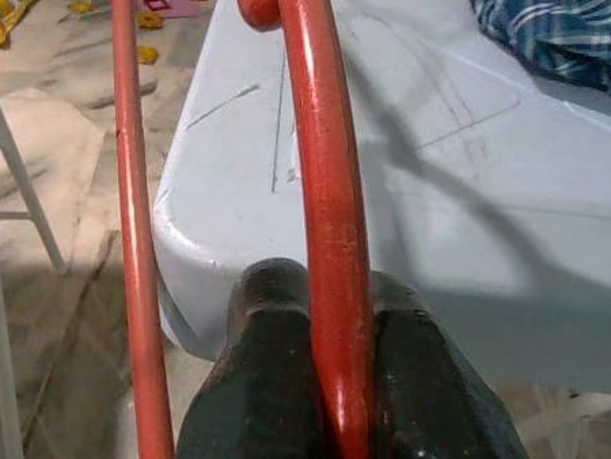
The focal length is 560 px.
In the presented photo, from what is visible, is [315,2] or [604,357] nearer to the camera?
[315,2]

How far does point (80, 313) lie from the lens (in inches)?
38.84

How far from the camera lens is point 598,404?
55.3cm

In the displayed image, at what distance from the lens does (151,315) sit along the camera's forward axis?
0.513 feet

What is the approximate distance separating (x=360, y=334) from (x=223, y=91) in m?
0.142

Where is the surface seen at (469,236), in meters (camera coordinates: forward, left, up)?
(0.155, -0.046, -0.002)

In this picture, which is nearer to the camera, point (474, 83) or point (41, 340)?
point (474, 83)

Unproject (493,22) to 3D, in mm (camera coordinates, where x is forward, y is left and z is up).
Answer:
(244, -81, 89)

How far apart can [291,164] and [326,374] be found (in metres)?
0.109

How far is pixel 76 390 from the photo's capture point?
2.893 ft

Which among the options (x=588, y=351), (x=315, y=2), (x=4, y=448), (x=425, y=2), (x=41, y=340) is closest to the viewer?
(x=315, y=2)

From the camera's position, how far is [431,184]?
0.555ft

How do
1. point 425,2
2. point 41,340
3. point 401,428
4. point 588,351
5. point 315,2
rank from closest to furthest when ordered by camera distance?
point 401,428
point 315,2
point 588,351
point 425,2
point 41,340

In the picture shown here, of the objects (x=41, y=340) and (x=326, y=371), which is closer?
(x=326, y=371)

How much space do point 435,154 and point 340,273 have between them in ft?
0.411

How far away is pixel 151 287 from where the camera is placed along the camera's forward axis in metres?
0.160

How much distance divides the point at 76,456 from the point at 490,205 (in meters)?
0.837

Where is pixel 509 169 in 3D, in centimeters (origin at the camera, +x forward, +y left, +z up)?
(18.1, -6.6, 1.9)

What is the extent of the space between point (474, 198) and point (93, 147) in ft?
4.306

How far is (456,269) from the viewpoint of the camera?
14.6 cm

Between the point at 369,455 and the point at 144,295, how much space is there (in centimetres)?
11.2

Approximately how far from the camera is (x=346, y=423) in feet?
0.198

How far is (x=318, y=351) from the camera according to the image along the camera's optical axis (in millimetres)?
64
